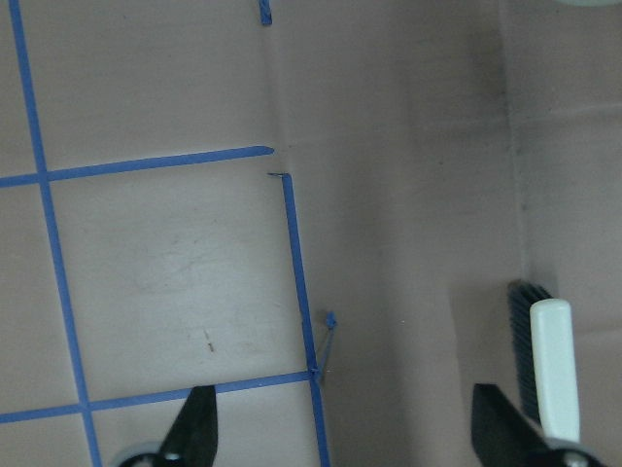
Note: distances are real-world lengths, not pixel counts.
From point (446, 51) to point (499, 142) it is 4.3 in.
The actual distance between point (17, 71) and point (20, 18) is close to 2.0 in.
The distance between the lens and point (558, 50) is 18.3 in.
Along the camera's viewing axis, point (32, 16) is 17.2 in out.
Measured point to point, point (558, 50) and point (32, 16) are 20.8 in apart.
From the lens, point (446, 51) is about 18.0 in away.
The z-distance from the camera to point (20, 18) is 17.1 in.
The camera is separated from point (415, 281) by 18.7 in.
